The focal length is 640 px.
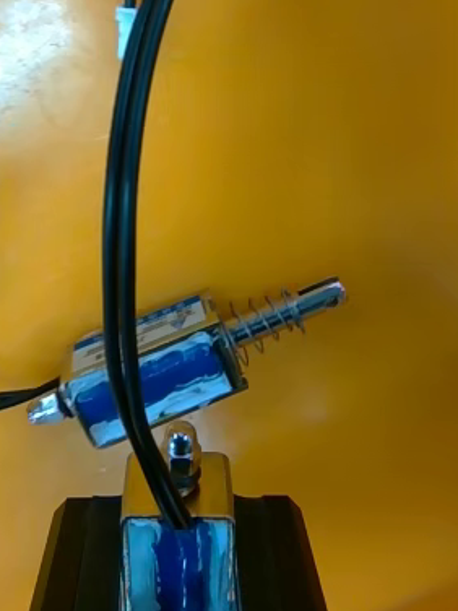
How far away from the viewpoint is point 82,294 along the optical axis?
0.120 metres

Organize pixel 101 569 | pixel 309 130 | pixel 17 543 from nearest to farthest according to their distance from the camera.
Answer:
pixel 101 569, pixel 309 130, pixel 17 543

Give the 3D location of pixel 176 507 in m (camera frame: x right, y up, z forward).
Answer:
(-0.008, -0.028, 0.095)

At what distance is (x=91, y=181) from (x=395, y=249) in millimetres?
59

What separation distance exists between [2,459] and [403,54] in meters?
0.111

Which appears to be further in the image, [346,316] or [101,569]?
[346,316]

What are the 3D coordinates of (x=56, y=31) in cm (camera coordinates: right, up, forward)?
(-2.9, 4.5, 10.0)

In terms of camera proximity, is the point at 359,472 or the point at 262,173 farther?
the point at 359,472

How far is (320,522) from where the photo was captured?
150 millimetres

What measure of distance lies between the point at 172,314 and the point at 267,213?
0.025 meters

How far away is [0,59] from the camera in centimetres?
10.0

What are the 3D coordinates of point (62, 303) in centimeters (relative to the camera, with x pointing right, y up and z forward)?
(-3.2, 0.0, 12.1)

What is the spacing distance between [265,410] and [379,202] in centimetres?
4.8

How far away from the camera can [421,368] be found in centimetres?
13.6

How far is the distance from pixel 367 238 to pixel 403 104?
0.025 m

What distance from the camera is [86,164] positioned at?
0.110 metres

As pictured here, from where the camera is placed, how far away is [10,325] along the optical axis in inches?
4.79

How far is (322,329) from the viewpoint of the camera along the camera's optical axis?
0.129 m

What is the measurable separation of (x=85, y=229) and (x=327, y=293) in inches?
1.85

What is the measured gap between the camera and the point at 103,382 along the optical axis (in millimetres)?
111

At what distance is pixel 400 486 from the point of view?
5.82 inches

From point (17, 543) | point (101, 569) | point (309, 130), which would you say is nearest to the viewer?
point (101, 569)

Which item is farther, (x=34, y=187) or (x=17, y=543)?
(x=17, y=543)
